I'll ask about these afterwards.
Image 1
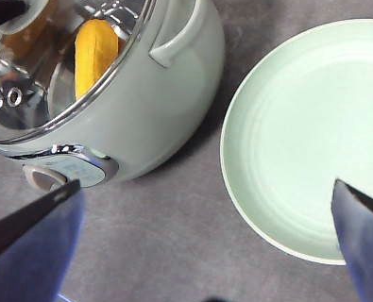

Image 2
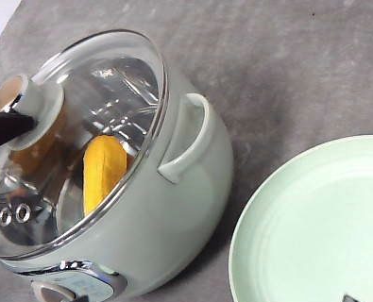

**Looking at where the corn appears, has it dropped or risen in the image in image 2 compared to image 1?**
Dropped

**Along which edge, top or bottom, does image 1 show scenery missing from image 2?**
Bottom

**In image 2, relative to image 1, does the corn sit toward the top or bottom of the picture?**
Bottom

